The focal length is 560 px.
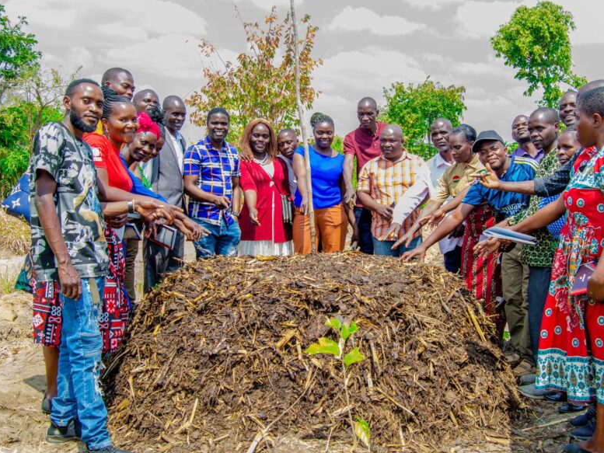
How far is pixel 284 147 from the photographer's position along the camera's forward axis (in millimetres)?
5829

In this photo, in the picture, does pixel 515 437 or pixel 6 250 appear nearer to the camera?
pixel 515 437

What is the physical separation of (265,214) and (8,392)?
2.56m

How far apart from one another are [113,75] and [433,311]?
329 centimetres

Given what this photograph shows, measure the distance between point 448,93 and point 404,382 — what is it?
12.3m

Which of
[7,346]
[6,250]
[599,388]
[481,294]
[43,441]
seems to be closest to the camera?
[599,388]

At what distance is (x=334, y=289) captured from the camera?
3542 millimetres

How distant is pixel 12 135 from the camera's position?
15.2 meters

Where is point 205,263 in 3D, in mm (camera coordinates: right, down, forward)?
(-700, 267, 4117)

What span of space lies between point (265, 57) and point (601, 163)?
6537 millimetres

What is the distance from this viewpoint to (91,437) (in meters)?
3.02

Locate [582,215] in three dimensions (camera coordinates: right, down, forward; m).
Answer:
(1.42, -0.06, 2.77)

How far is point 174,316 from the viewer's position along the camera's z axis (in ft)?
12.0

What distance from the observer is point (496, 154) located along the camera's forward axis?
13.7 ft

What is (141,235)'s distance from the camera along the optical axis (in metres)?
4.59

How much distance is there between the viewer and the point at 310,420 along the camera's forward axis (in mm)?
3130

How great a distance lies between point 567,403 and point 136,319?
3.00 metres

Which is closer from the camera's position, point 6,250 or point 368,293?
point 368,293

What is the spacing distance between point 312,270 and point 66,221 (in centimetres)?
159

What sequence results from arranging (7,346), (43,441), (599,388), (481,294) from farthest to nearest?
(7,346)
(481,294)
(43,441)
(599,388)

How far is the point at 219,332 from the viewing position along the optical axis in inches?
136

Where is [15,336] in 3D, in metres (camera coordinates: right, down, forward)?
(-2.90, 1.12, 5.81)

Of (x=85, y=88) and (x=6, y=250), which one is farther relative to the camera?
(x=6, y=250)
